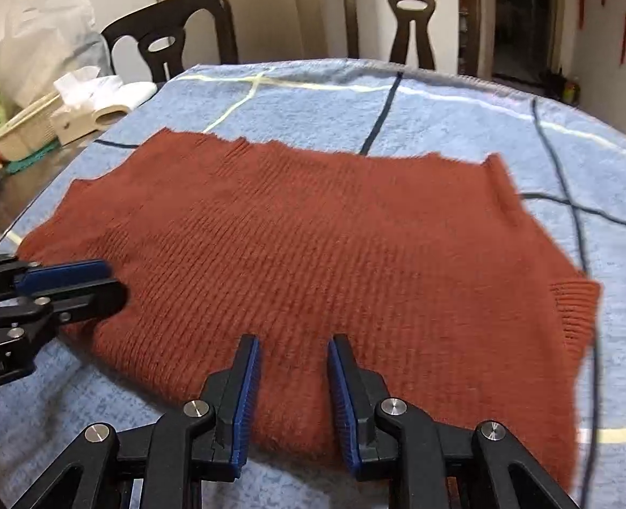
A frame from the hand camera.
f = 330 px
**depth from camera for the spot at pixel (x=270, y=149)
[cm] Format: JSON**
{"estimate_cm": 24.7}

**Between the spot at pixel (x=363, y=366) and the spot at pixel (x=422, y=133), which is at greater depth? Format: JSON**
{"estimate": "spot at pixel (x=422, y=133)"}

**What's the camera depth reading for the spot at pixel (x=305, y=96)? [cm] Format: JSON**
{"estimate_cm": 33.2}

**Depth reading at the spot at pixel (x=260, y=205)? [cm] Format: JSON**
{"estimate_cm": 19.2}

**What's the distance from my viewpoint to the spot at pixel (x=285, y=458)? [cm] Format: JSON**
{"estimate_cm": 11.0}

**What's the length of the vector from the spot at pixel (x=422, y=133) to the spot at pixel (x=363, y=366)? [cm] Format: JSON**
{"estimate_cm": 21.2}

